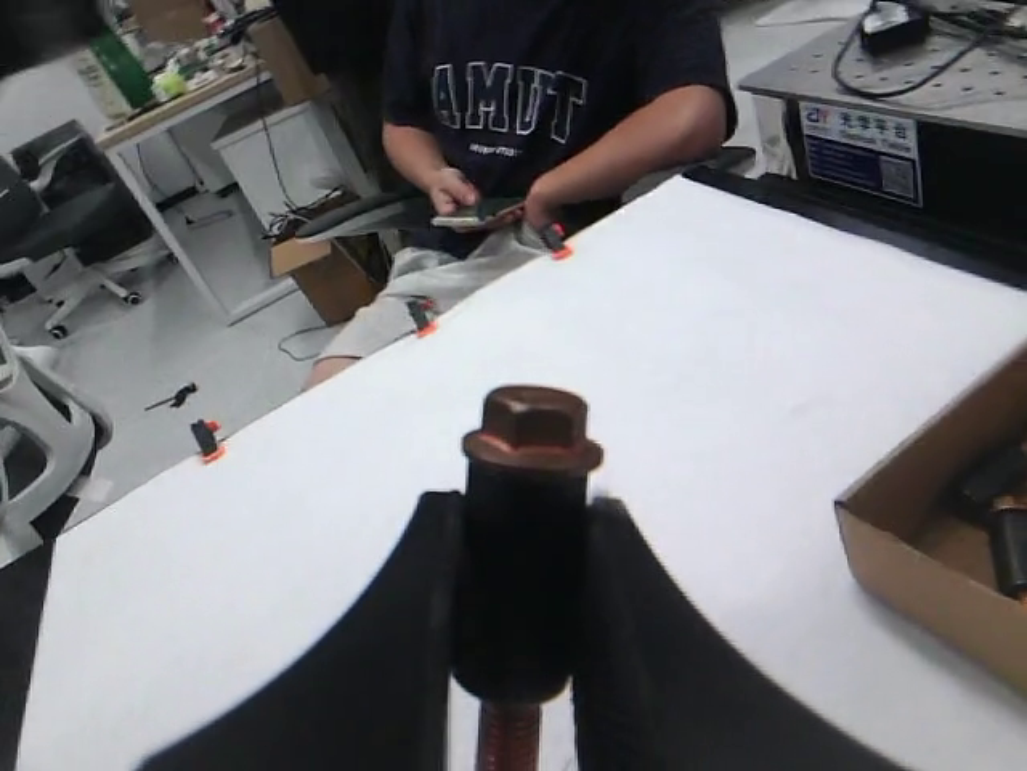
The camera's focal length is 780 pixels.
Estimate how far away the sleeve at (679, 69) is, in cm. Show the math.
Physical span ≈ 10.3 cm
Edges: (636, 69), (726, 69)
Span in pixels = 726 - 636 = 90 px
Depth = focal length × physical span / span in pixels = 780 × 10.3 / 90 = 89.3 cm
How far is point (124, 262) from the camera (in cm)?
340.3
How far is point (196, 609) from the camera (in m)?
0.48
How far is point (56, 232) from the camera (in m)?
3.06
